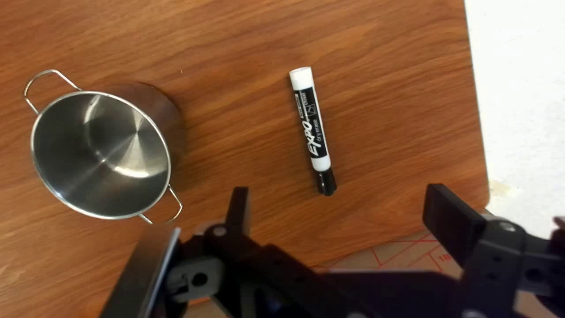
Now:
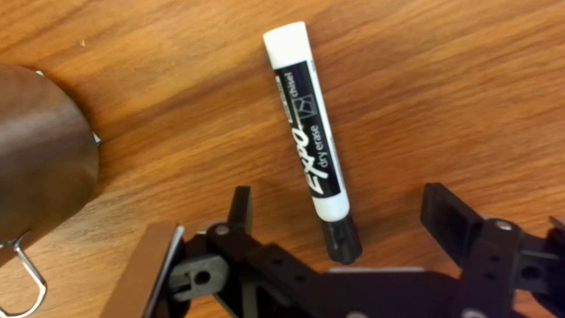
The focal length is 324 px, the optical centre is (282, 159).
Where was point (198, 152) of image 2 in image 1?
[245, 134]
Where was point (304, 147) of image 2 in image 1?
[309, 131]
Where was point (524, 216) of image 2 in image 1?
[417, 166]
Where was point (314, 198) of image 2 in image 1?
[312, 158]
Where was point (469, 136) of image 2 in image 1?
[390, 124]
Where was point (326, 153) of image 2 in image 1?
[320, 133]
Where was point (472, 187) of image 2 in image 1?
[392, 151]
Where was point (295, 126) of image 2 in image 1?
[305, 120]
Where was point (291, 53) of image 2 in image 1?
[304, 82]
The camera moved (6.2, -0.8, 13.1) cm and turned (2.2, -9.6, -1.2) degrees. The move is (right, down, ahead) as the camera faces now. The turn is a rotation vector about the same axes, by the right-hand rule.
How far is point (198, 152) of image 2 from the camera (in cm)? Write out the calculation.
Match in image 1: (245, 134)
Lens distortion: small
Without the rotation = (245, 134) rotated by (-2.2, 9.6, 1.2) degrees = (300, 146)
Disparity in x = 300 - 198 = 102 px
Pixels from centre = 300 - 282 = 18 px
Depth = (focal length × move right - pixels from centre × move ahead) / disparity = (324 × 6.2 - 18 × 13.1) / 102 = (2008.8 - 235.8) / 102 = 1773 / 102 = 17.4 cm
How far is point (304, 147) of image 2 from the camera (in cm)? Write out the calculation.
Match in image 1: (309, 131)
Lens distortion: small
Without the rotation = (309, 131) rotated by (-2.2, 9.6, 1.2) degrees = (365, 144)
Disparity in x = 365 - 304 = 61 px
Pixels from centre = 365 - 282 = 83 px
Depth = (focal length × move right - pixels from centre × move ahead) / disparity = (324 × 6.2 - 83 × 13.1) / 61 = (2008.8 - 1087.3) / 61 = 921.5 / 61 = 15.1 cm
